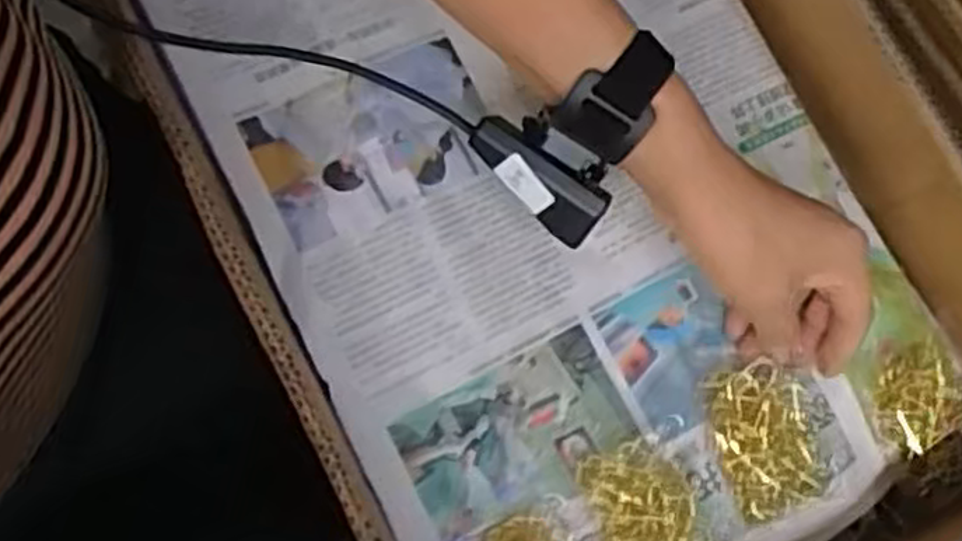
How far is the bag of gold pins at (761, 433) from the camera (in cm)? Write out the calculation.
Endpoints: (739, 364), (780, 517)
Real span ≈ 7.6 cm
Span in pixels = √((780 - 739)² + (517 - 364)²) = 158 px
Focal length ≈ 960 px
Distance = focal length × real span / span in pixels = 960 × 7.6 / 158 = 46.2 cm
